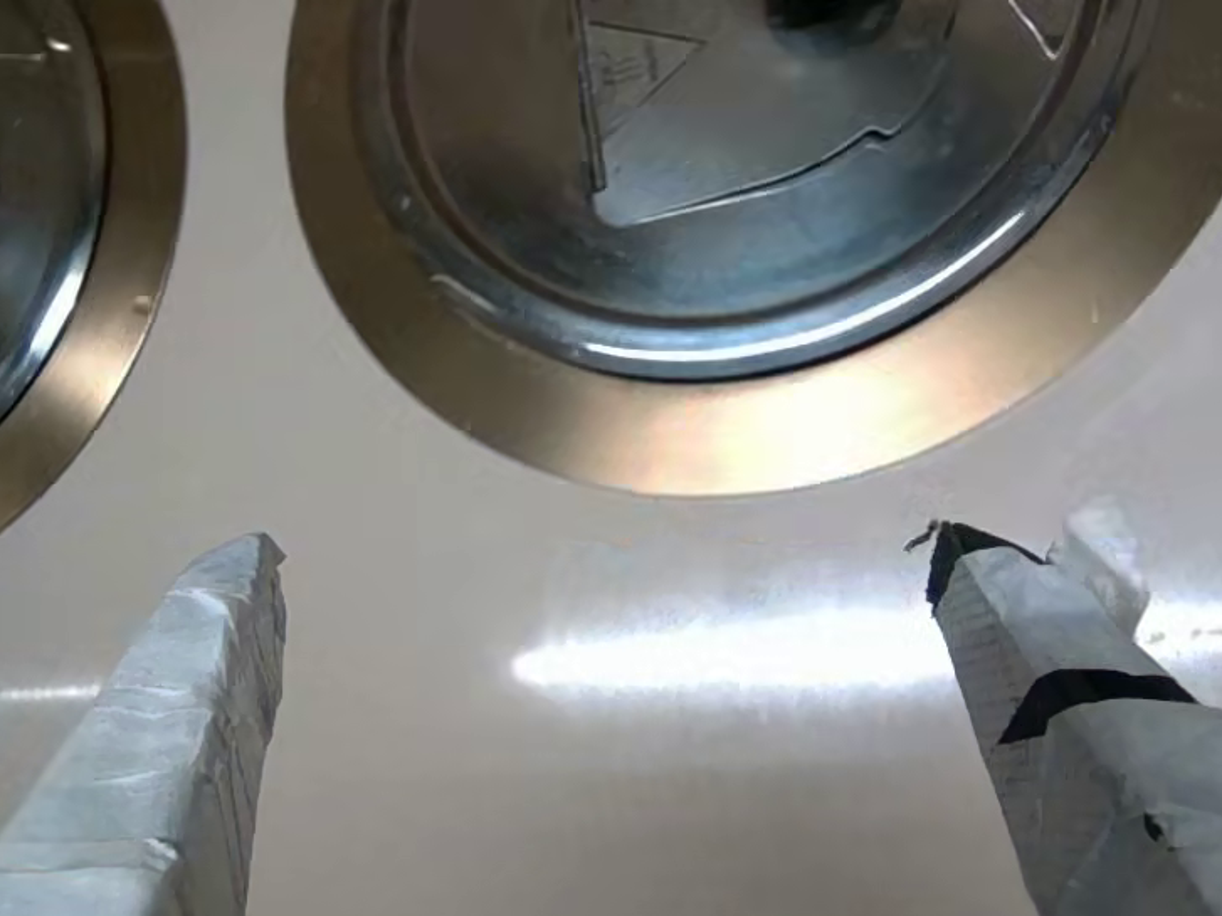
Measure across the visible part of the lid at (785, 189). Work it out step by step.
Physical size ≈ 19.9 cm
Endpoints: (389, 189), (1068, 189)
Apparent size = 1068 - 389 = 679 px
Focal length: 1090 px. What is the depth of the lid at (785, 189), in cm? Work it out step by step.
Distance = focal length * physical size / apparent size = 1090 * 19.9 / 679 = 31.9 cm
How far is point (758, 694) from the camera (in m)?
0.30
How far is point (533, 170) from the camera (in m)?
0.33
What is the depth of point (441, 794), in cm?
33.0
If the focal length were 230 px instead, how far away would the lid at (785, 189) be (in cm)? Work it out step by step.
Distance = focal length * physical size / apparent size = 230 * 19.9 / 679 = 6.7 cm
